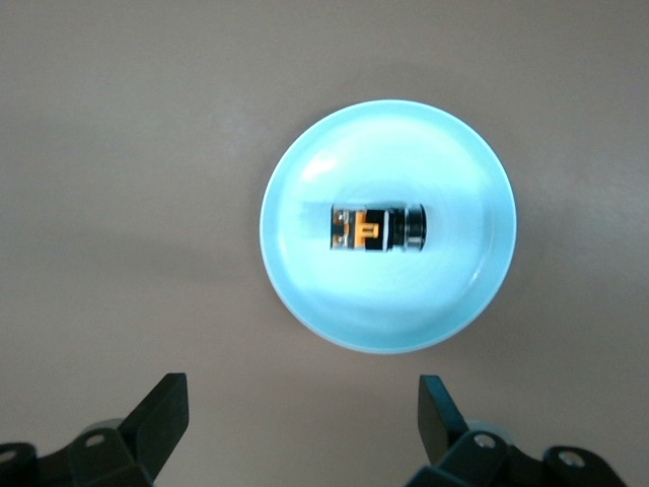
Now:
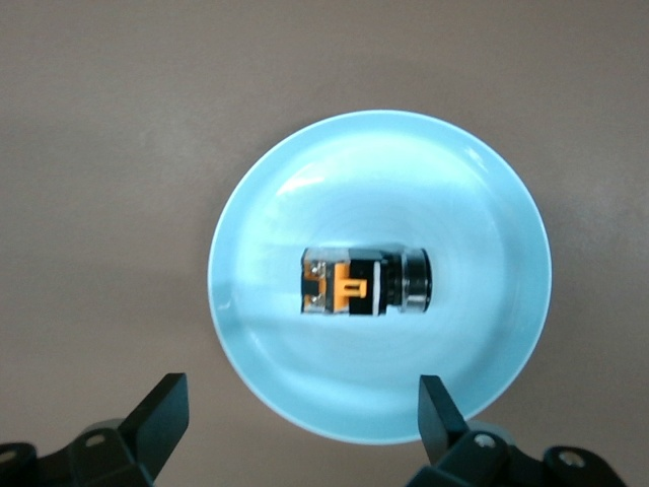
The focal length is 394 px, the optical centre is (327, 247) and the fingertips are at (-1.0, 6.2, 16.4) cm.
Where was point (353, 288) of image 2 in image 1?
[368, 231]
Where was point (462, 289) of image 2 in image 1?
[450, 236]
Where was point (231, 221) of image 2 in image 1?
[278, 182]
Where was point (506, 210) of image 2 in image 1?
[484, 178]
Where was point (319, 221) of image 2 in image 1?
[343, 184]
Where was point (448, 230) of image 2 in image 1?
[440, 192]
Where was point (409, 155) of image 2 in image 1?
[412, 134]
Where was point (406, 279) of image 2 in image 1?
[407, 226]
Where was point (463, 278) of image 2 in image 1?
[451, 227]
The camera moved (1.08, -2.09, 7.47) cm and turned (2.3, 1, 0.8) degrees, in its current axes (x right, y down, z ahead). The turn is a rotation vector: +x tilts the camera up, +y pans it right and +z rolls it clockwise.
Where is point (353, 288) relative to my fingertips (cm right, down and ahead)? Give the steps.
Match in image 1: (368, 231)
Lens distortion: small
Without the rotation = (368, 231) rotated by (-2.3, -1, -0.8) degrees = (361, 246)
Parallax in y = 246 - 288 = -42 px
Pixels from centre = 246 - 247 = -1 px
Depth = (focal length × move down - pixels from centre × move ahead) / parallax = (394 × (-2.09) - (-1) × 7.47) / (-42) = (-823.46 - (-7.47)) / (-42) = -815.99 / (-42) = 19.4 cm
Right of the camera = (x - centre x) × depth / focal length = (353 - 327) × 19.4 / 394 = 1.3 cm
Down from the camera = (y - centre y) × depth / focal length = (288 - 247) × 19.4 / 394 = 2.0 cm
Offset = (right, down, depth) - fingertips = (1.3, 2.0, 19.4) - (-1.0, 6.2, 16.4) = (2.3, -4.2, 3.0) cm
Would the fingertips close on that exact spot? no
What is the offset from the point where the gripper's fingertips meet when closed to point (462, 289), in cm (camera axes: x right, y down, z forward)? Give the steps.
Match in image 1: (450, 236)
Lens distortion: small
Without the rotation = (450, 236) rotated by (-2.3, -1, -0.8) degrees = (442, 250)
Parallax in y = 250 - 289 = -39 px
Pixels from centre = 250 - 247 = 3 px
Depth = (focal length × move down - pixels from centre × move ahead) / parallax = (394 × (-2.09) - 3 × 7.47) / (-39) = (-823.46 - 22.41) / (-39) = -845.87 / (-39) = 21.7 cm
Right of the camera = (x - centre x) × depth / focal length = (462 - 327) × 21.7 / 394 = 7.4 cm
Down from the camera = (y - centre y) × depth / focal length = (289 - 247) × 21.7 / 394 = 2.3 cm
Offset = (right, down, depth) - fingertips = (7.4, 2.3, 21.7) - (-1.0, 6.2, 16.4) = (8.4, -3.9, 5.3) cm
Would the fingertips close on that exact spot? no
